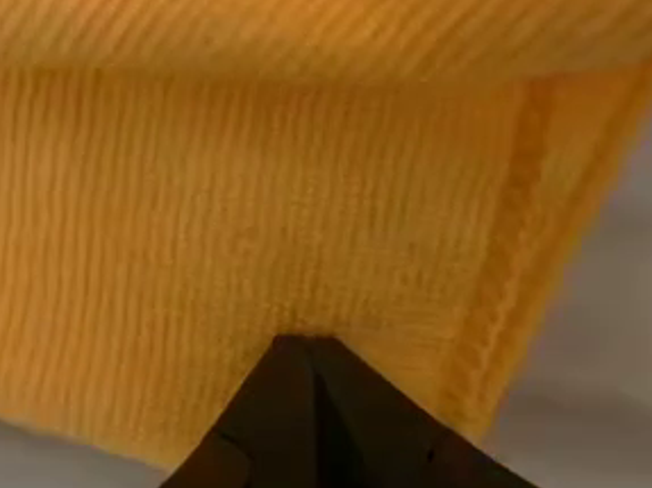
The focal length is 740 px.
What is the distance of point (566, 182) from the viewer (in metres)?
0.105

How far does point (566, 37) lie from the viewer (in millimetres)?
94

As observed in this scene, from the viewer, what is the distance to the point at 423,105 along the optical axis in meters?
0.100

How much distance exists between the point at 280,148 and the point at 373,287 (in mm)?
23

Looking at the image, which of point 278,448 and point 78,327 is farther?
point 78,327

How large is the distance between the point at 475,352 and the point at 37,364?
0.064 metres

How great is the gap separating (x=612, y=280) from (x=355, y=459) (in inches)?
2.26

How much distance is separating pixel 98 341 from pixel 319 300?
0.032m

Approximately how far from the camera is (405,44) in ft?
0.301

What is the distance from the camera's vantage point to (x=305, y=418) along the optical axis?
0.078 meters

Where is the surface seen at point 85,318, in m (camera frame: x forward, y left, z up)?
(0.102, 0.035, -0.011)

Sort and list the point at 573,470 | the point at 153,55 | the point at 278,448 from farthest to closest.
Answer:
the point at 573,470 → the point at 153,55 → the point at 278,448

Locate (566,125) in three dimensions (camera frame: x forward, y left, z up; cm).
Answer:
(10.3, -3.2, 1.6)

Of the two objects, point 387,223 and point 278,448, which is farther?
point 387,223

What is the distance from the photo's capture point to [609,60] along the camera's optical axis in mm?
98

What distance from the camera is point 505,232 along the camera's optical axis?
0.105 meters

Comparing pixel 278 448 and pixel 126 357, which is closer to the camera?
pixel 278 448

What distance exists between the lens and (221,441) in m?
0.071

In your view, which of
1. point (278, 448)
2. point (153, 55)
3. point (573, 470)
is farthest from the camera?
point (573, 470)

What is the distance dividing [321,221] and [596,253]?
4.2 centimetres

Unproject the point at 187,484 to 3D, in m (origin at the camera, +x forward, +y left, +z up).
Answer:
(0.063, 0.012, -0.021)

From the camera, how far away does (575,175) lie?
0.344ft
